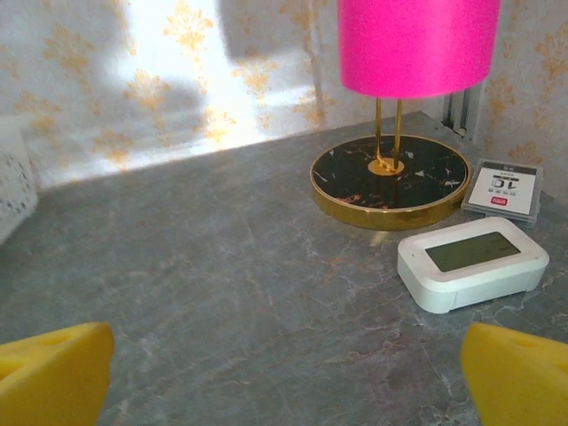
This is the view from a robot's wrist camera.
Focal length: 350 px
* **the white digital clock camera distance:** 228 mm
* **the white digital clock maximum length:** 91 mm
